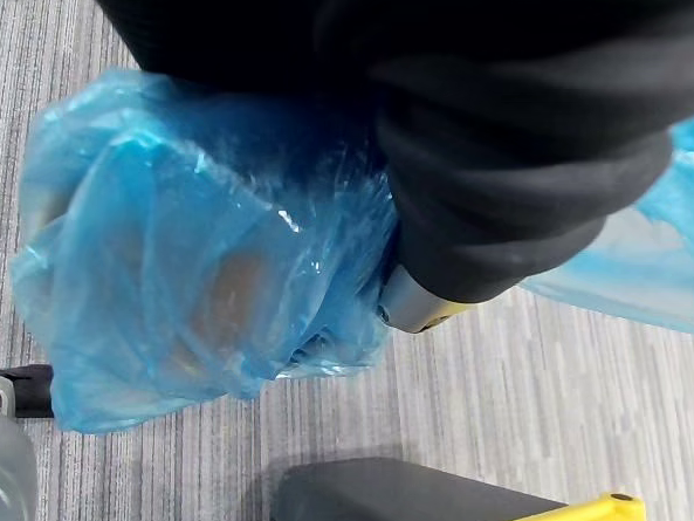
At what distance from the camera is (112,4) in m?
0.065

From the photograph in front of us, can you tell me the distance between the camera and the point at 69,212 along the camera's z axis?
9.4cm

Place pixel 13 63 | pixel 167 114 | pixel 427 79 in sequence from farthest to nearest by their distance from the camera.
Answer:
pixel 13 63 > pixel 167 114 > pixel 427 79

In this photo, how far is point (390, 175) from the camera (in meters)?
0.070

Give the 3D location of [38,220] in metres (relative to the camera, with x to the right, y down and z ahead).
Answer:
(-0.083, -0.011, 0.100)

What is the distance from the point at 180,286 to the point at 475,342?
0.916 metres

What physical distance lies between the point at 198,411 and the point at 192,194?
0.595 metres

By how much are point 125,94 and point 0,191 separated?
623mm

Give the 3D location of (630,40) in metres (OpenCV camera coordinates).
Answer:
(0.032, -0.025, 0.039)

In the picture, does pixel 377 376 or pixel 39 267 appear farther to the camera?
pixel 377 376

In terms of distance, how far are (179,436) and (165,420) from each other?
0.108 ft

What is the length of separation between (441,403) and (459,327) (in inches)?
7.49

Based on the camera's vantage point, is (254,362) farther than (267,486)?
No

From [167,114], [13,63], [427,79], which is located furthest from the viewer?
[13,63]

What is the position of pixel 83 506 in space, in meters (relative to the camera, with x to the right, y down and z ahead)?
(-0.366, 0.342, 0.502)

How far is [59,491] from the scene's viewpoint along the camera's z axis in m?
0.494

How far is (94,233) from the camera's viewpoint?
93mm

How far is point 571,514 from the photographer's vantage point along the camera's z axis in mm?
356

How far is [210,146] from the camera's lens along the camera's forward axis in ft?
0.292

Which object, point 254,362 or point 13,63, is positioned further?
point 13,63

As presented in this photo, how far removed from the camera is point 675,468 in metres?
1.271

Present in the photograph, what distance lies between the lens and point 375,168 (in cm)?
8.3

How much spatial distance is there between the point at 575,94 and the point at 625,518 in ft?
1.741
